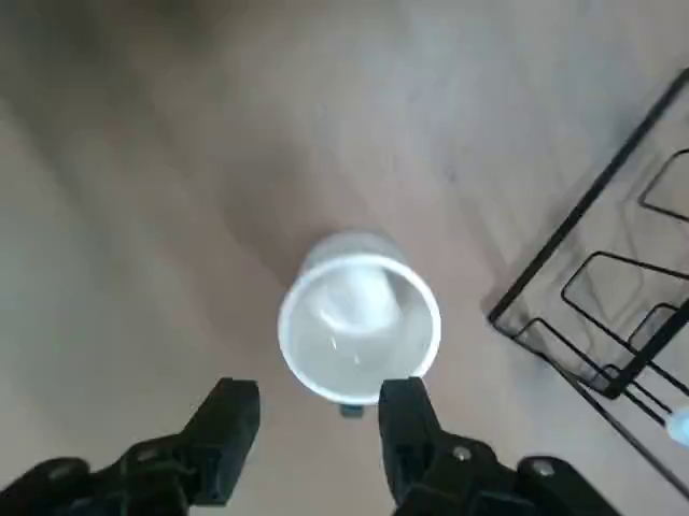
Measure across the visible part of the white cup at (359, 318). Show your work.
True size: about 9.3 cm
Edges: (292, 373), (415, 273)
Size in pixels = sqrt((415 - 292)^2 + (373 - 273)^2) = 159 px
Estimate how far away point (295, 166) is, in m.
0.30
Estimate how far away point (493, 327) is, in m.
0.34
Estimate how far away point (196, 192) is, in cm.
30.1
